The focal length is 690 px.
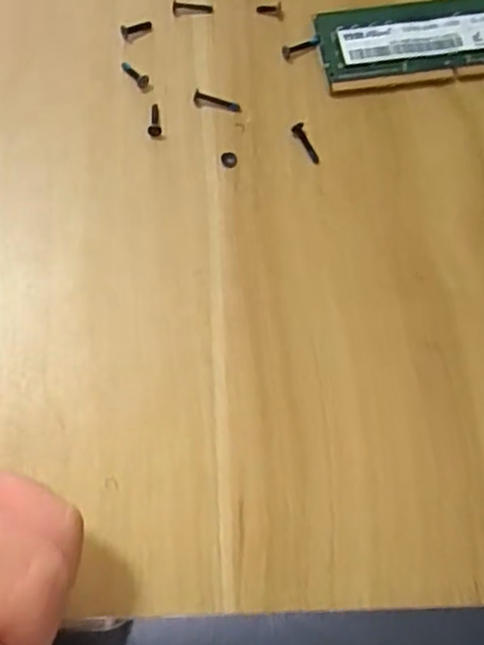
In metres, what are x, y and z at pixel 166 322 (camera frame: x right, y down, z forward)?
(-0.021, 0.000, 0.184)

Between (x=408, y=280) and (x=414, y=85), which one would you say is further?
(x=414, y=85)

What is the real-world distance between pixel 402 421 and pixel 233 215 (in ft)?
0.239

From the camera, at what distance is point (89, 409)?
174mm

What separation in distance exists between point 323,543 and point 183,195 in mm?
102

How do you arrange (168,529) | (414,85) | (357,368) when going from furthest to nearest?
1. (414,85)
2. (357,368)
3. (168,529)

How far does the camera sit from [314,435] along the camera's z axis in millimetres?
177

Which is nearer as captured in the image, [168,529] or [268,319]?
[168,529]

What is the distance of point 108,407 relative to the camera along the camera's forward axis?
0.175 meters

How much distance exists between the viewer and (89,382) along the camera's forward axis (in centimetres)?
17.7

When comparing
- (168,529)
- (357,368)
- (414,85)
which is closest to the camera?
(168,529)

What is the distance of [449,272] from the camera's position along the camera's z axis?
0.192 metres

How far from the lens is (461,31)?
0.219 metres

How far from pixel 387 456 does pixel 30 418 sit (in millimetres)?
91

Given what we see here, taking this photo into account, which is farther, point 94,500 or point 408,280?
point 408,280

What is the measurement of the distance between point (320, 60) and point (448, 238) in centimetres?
6.9

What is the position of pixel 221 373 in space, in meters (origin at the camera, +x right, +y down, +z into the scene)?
(-0.006, 0.013, 0.180)

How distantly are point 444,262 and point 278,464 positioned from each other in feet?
0.235

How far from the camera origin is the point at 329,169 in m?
0.203

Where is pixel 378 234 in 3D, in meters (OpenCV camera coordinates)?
(0.038, -0.024, 0.196)

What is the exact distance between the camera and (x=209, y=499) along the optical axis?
16.8 cm

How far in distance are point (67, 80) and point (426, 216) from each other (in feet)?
0.380

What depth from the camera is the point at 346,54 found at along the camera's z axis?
0.214 metres
